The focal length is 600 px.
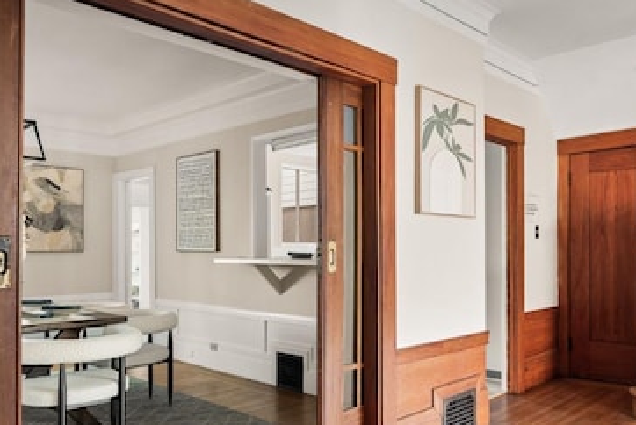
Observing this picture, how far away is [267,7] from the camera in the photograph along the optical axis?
2.63 metres

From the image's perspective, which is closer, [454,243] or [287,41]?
[287,41]

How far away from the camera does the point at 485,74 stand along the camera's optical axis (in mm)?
4533

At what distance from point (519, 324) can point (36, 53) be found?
170 inches

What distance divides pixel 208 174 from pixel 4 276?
414 cm

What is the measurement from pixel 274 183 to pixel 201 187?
3.04 ft

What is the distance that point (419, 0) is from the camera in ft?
11.2

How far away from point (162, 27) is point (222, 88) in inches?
123

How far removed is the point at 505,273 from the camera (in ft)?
15.9

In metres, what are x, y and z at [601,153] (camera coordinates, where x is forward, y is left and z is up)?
(4.92, -2.42, 0.50)

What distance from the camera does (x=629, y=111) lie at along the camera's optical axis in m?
4.65

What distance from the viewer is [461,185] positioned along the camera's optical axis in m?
3.58

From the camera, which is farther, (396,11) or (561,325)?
(561,325)

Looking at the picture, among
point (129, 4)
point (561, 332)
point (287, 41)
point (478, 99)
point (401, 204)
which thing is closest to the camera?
point (129, 4)

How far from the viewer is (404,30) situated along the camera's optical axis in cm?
332

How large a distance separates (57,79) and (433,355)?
4.15m

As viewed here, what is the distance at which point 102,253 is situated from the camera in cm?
723

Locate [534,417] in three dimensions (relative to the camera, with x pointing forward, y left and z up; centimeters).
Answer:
(390, -151, -142)

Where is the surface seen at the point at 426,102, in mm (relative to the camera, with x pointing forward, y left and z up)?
(3392, -620, 617)

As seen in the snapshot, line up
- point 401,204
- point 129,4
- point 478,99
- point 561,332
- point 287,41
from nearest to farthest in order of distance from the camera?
1. point 129,4
2. point 287,41
3. point 401,204
4. point 478,99
5. point 561,332

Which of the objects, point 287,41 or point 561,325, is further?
point 561,325

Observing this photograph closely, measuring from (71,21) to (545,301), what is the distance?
4190 mm

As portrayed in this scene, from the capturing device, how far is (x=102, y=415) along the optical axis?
14.5ft
